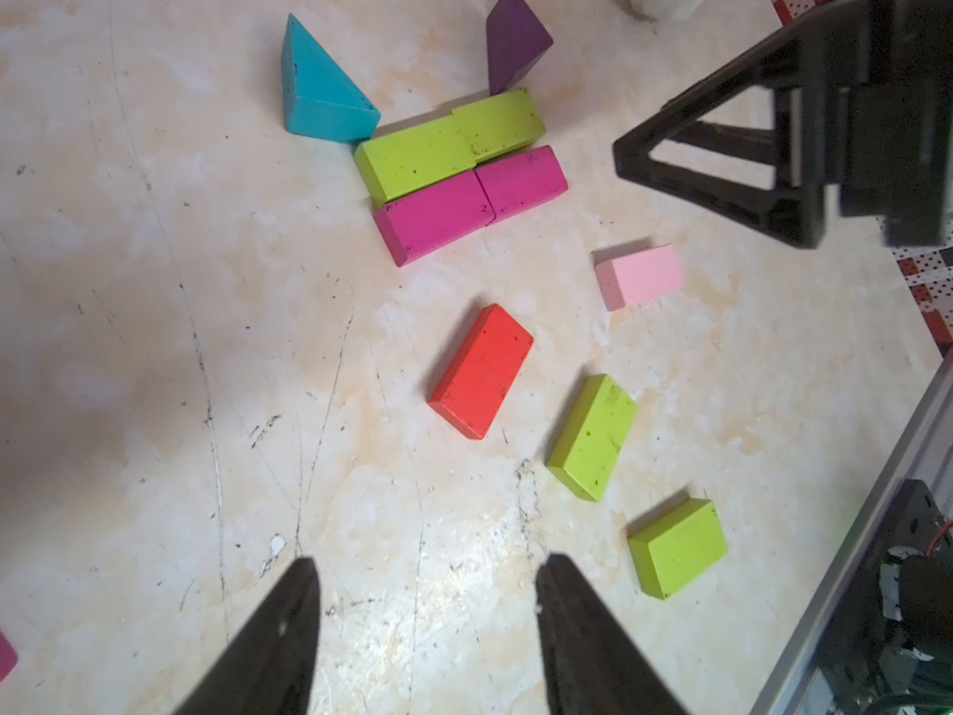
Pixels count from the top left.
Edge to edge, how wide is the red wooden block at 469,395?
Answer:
Best guess: 33 millimetres.
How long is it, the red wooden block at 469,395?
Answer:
I'd say 61 millimetres.
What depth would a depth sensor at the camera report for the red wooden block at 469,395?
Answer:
Approximately 231 millimetres.
